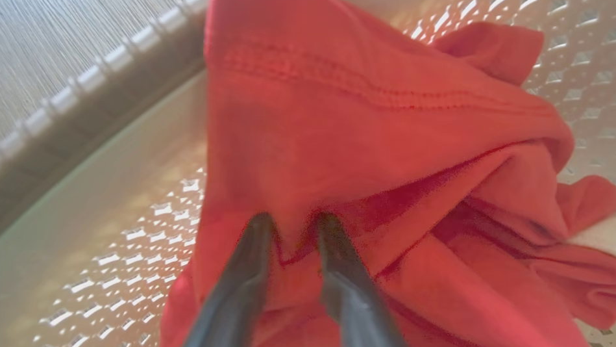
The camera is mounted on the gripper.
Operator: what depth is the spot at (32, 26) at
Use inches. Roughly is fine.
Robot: Close to 10 in.
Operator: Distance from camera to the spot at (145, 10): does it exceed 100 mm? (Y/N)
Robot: Y.
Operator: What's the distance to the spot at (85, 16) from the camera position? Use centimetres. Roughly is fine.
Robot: The spot at (85, 16) sits about 25 cm away.
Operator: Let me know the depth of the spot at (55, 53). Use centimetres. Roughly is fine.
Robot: It's 24 cm away.
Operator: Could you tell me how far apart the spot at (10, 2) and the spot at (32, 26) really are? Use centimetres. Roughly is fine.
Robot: My estimate is 3 cm.
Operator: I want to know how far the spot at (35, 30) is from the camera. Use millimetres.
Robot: Maybe 243 mm.
